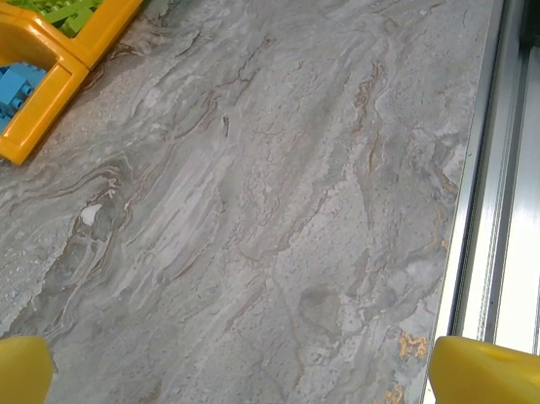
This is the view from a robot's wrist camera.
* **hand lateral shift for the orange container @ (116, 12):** 127 millimetres to the left
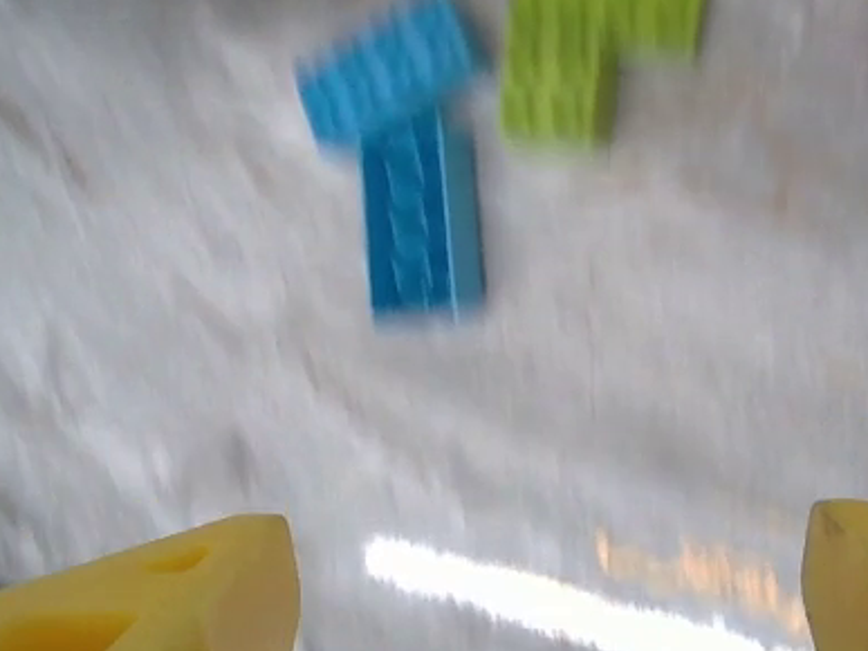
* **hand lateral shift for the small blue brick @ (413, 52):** 42 millimetres to the left
